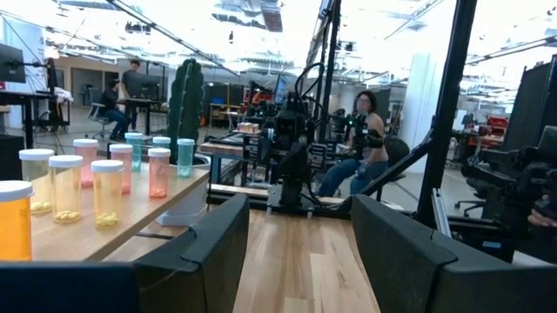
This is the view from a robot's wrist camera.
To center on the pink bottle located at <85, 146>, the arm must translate left.
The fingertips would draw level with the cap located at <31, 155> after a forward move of sixteen centimetres.
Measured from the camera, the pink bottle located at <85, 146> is thirty-six centimetres away.
